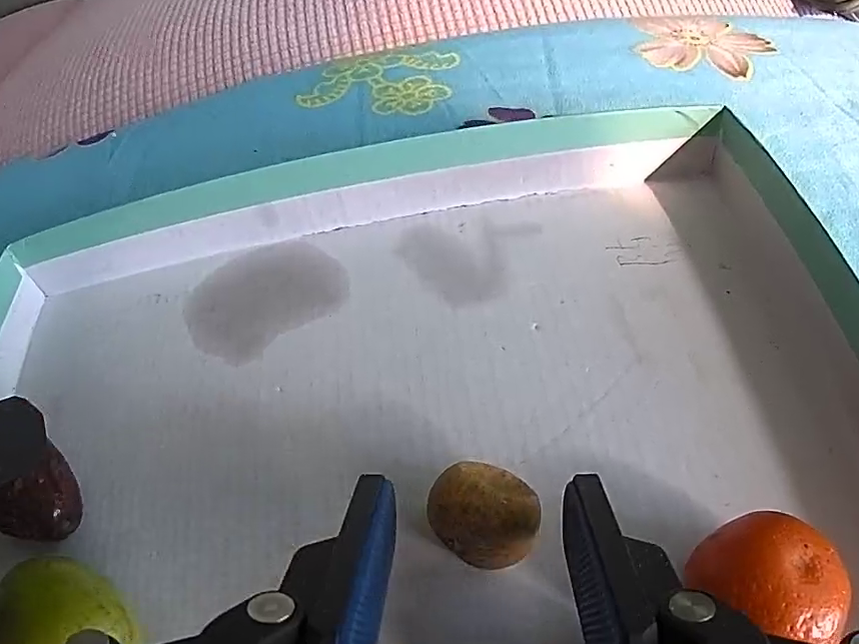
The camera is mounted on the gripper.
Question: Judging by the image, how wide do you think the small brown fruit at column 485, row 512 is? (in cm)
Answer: Around 2.6 centimetres

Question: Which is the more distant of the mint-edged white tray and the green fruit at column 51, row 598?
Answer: The mint-edged white tray

